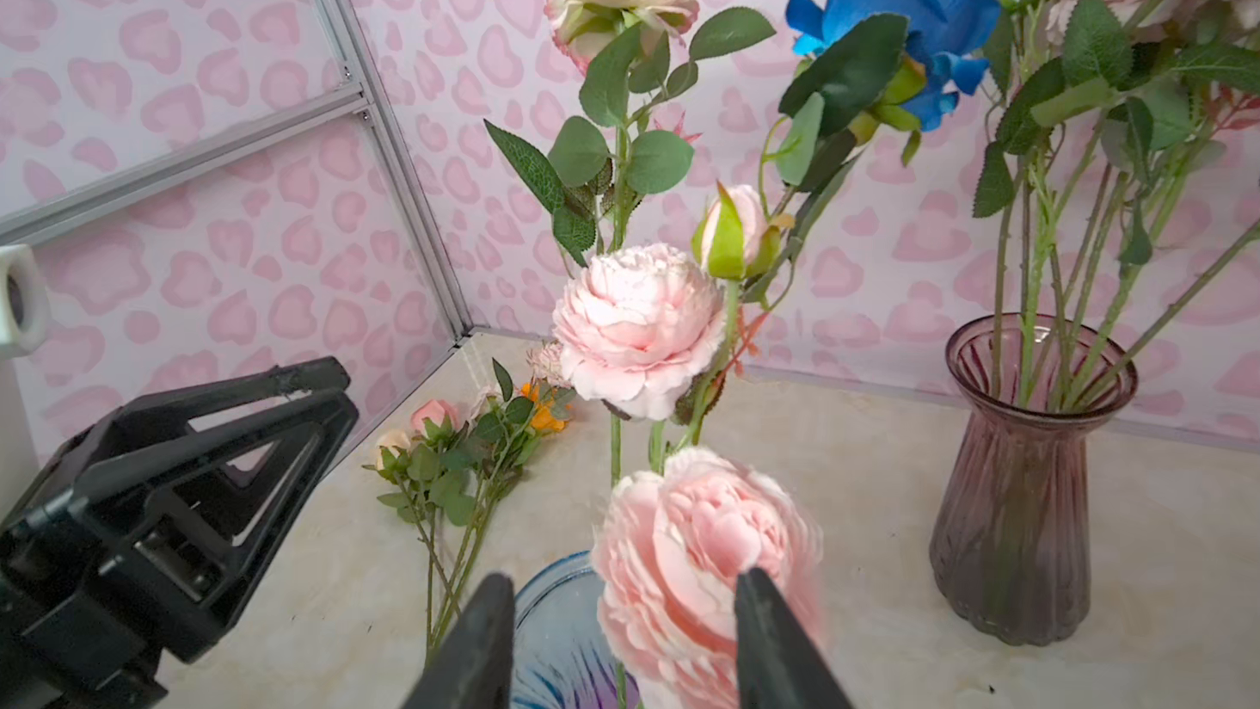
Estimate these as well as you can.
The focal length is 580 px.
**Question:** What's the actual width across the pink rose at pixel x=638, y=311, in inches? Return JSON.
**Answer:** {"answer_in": 2.3}

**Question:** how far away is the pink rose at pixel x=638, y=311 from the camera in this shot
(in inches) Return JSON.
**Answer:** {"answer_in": 8.1}

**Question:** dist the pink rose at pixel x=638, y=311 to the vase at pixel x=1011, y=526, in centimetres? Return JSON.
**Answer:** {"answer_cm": 34.6}

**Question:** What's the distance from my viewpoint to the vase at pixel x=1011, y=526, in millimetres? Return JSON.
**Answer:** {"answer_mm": 386}

